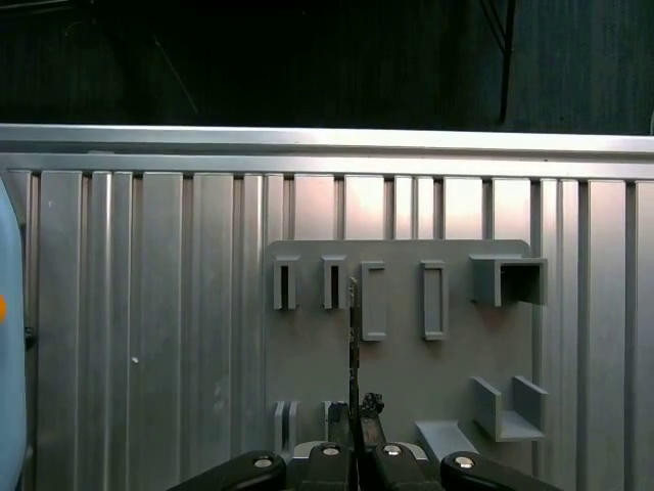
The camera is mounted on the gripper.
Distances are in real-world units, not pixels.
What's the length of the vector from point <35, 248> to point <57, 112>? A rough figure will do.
Estimated: 41 inches.
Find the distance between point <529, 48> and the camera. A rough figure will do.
46 inches, roughly.
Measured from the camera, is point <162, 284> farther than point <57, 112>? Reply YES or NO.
NO.
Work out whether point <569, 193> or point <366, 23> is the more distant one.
That would be point <366, 23>.
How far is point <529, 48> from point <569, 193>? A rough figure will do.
42 inches or so.
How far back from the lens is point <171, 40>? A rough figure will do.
I'd estimate 45 inches.
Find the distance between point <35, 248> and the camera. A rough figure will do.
Its depth is about 12 inches.
